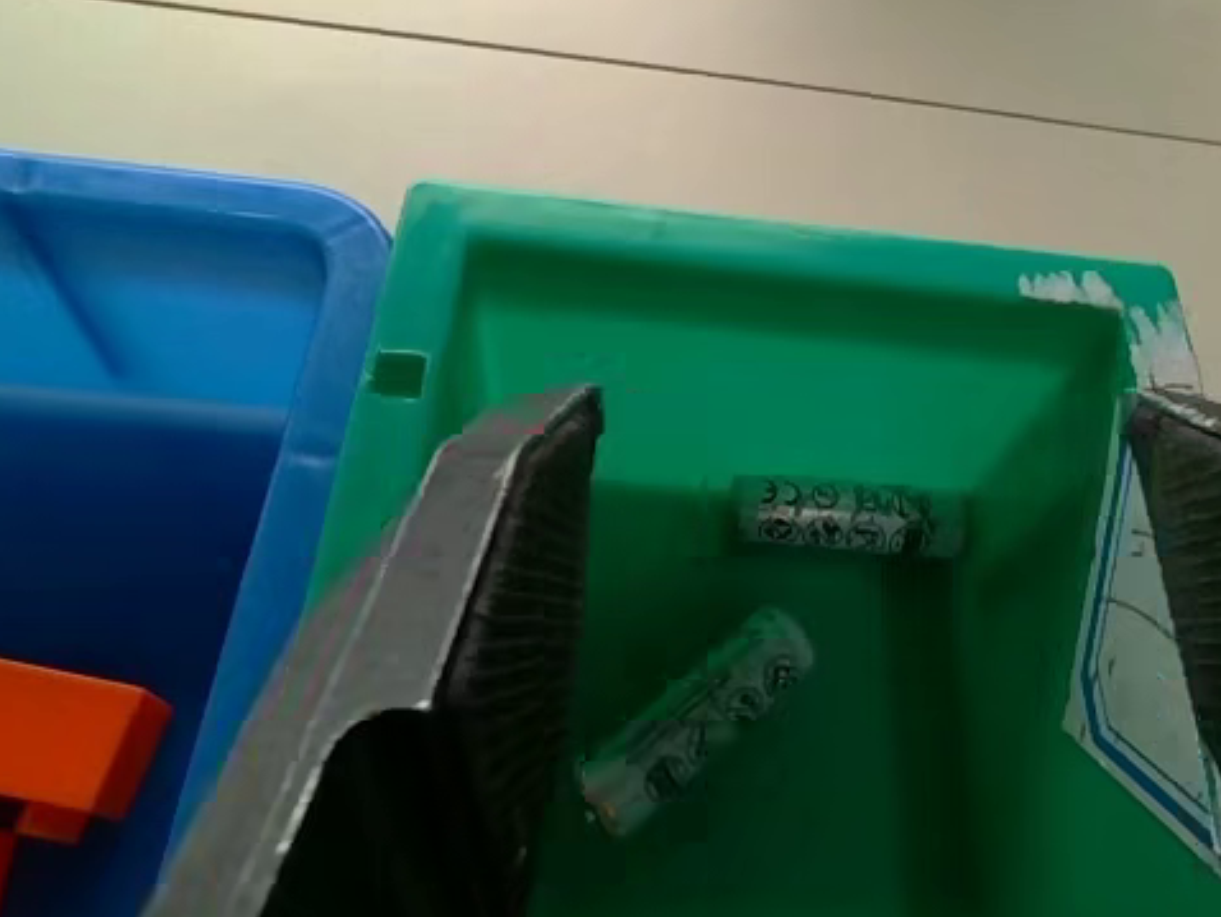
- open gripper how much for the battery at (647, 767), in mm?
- 15 millimetres
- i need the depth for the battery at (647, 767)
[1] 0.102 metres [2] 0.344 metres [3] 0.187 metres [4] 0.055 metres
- [3] 0.187 metres
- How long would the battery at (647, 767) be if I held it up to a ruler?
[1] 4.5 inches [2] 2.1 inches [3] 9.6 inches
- [2] 2.1 inches
